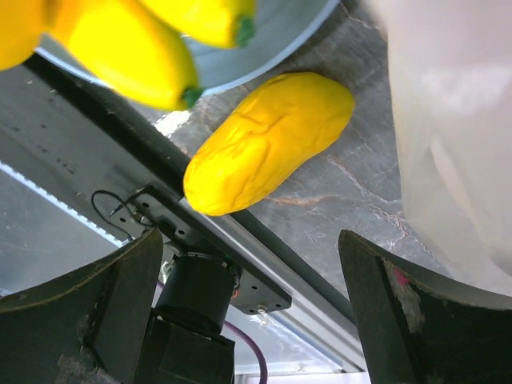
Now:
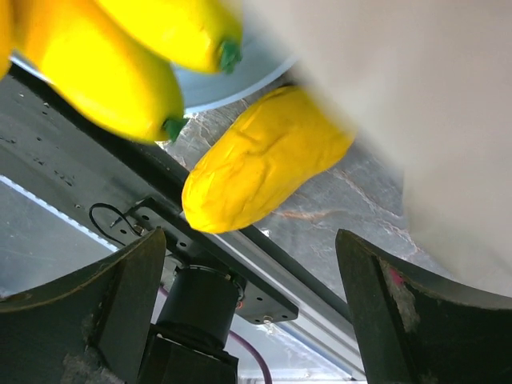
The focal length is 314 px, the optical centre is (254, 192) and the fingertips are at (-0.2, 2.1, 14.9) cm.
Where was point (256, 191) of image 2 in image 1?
[257, 170]
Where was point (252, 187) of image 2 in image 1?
[253, 166]
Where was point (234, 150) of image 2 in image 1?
[237, 131]
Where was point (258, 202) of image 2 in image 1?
[258, 182]
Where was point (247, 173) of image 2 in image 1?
[249, 152]
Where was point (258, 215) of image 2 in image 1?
[257, 196]
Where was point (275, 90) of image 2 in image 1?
[275, 76]
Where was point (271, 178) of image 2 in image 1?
[272, 156]
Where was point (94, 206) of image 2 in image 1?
[96, 192]
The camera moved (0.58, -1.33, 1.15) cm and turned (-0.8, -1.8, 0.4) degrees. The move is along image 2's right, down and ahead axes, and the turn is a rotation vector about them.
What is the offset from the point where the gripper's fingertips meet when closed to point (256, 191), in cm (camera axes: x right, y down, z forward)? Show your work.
In image 1: (257, 170)
Lens distortion: small
Without the rotation = (257, 170) rotated by (0.8, 1.8, -0.4) degrees = (267, 166)
Disparity in y = 166 - 191 = -25 px
Pixels from centre = 166 - 192 = -26 px
Depth = (focal length × move down - pixels from centre × move ahead) / disparity = (314 × (-1.33) - (-26) × 1.15) / (-25) = (-417.62 - (-29.9)) / (-25) = -387.72 / (-25) = 15.5 cm
Right of the camera = (x - centre x) × depth / focal length = (256 - 254) × 15.5 / 314 = 0.1 cm
Down from the camera = (y - centre y) × depth / focal length = (191 - 192) × 15.5 / 314 = 0.0 cm
Offset = (right, down, depth) - fingertips = (0.1, 0.0, 15.5) - (-0.2, 2.1, 14.9) = (0.3, -2.1, 0.6) cm
Is that point where the fingertips would close? no
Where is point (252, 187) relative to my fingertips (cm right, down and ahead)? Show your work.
In image 1: (253, 166)
Lens distortion: small
Without the rotation = (253, 166) rotated by (0.8, 1.8, -0.4) degrees = (263, 162)
Disparity in y = 162 - 187 = -25 px
Pixels from centre = 162 - 192 = -30 px
Depth = (focal length × move down - pixels from centre × move ahead) / disparity = (314 × (-1.33) - (-30) × 1.15) / (-25) = (-417.62 - (-34.5)) / (-25) = -383.12 / (-25) = 15.3 cm
Right of the camera = (x - centre x) × depth / focal length = (252 - 254) × 15.3 / 314 = -0.1 cm
Down from the camera = (y - centre y) × depth / focal length = (187 - 192) × 15.3 / 314 = -0.2 cm
Offset = (right, down, depth) - fingertips = (-0.1, -0.2, 15.3) - (-0.2, 2.1, 14.9) = (0.1, -2.3, 0.4) cm
Is that point where the fingertips would close? no
